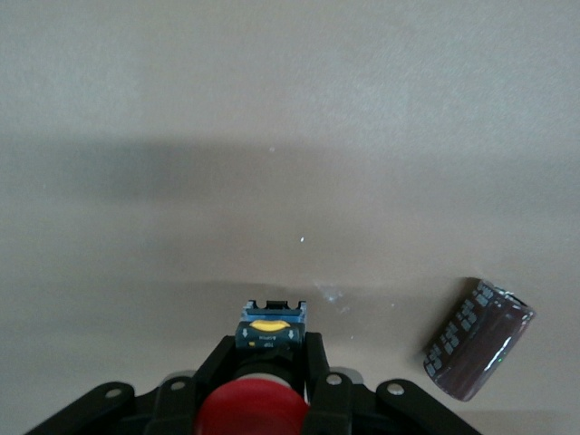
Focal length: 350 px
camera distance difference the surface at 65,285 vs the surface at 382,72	2.9 cm
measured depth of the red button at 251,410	10.3 cm
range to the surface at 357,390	12.0 cm
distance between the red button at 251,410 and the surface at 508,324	14.5 cm
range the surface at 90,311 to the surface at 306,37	19.3 cm
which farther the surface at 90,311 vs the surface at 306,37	the surface at 90,311
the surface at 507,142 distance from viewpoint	17.9 cm
